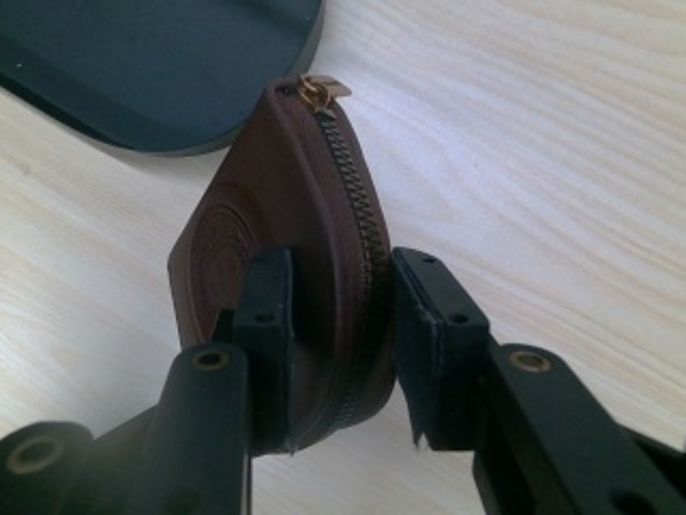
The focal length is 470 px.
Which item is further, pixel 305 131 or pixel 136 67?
pixel 136 67

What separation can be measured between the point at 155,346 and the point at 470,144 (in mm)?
193

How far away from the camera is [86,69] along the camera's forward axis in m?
0.225

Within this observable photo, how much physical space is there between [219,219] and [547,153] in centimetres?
16.8

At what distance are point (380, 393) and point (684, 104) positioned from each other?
215 mm

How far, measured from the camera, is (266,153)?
0.381 feet

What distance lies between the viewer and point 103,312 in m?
0.240

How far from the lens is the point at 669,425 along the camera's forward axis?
0.251 m

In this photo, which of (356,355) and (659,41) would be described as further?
(659,41)

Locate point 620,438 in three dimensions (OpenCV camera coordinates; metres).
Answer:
(0.032, 0.021, 0.057)

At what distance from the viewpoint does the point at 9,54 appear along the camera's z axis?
0.735ft

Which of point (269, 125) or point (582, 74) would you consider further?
point (582, 74)

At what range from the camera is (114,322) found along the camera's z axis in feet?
0.788

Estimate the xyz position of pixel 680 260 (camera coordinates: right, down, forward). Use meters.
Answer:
(0.163, 0.002, 0.242)

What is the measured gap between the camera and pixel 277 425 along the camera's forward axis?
0.076 m

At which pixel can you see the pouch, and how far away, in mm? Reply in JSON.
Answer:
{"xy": [296, 226], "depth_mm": 110}

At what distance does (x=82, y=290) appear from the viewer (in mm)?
238

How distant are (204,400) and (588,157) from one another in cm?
23.1
